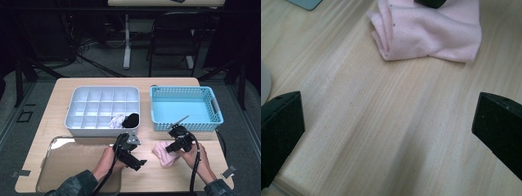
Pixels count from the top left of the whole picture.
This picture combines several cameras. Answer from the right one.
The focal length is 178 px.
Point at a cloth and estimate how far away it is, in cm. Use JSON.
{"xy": [431, 32], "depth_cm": 15.3}
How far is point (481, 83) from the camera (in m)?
0.159
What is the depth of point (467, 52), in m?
0.160
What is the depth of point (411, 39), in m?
0.151
